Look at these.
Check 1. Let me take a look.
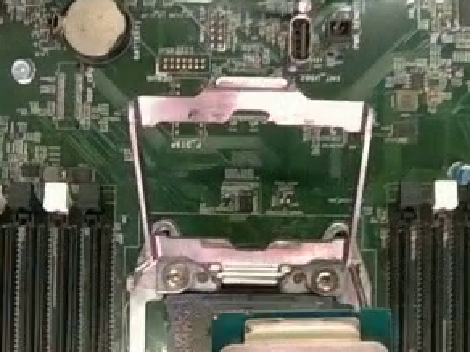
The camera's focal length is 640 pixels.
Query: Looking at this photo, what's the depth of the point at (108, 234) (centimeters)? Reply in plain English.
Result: The image puts the point at (108, 234) at a depth of 20.5cm.
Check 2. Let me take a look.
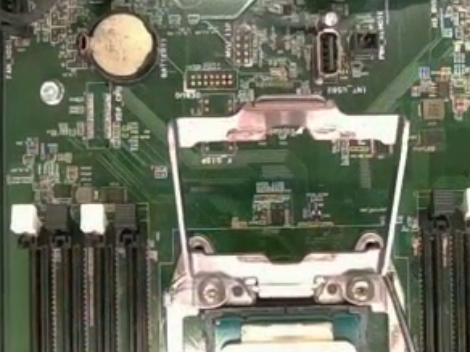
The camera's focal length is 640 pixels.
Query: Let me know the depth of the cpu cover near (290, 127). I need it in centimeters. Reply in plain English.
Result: The cpu cover near (290, 127) sits 19.7cm from the camera.
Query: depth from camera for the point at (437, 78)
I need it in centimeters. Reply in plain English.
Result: The estimated depth of the point at (437, 78) from the camera is 20.5cm.
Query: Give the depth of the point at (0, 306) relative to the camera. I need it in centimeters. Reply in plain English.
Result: As far as I can tell, the point at (0, 306) is 20.8cm from the camera.
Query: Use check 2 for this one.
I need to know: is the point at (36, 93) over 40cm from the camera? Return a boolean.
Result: False
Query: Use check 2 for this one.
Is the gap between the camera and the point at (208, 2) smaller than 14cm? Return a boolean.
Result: False
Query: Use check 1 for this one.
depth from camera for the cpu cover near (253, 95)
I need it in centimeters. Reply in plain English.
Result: Relative to the camera, the cpu cover near (253, 95) sits at a depth of 20.3cm.
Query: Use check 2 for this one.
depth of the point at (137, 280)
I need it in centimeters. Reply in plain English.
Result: The point at (137, 280) appears at a camera distance of 20.7cm.
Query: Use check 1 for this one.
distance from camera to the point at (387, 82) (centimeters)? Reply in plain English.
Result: The point at (387, 82) has a depth from the camera of 20.3cm.
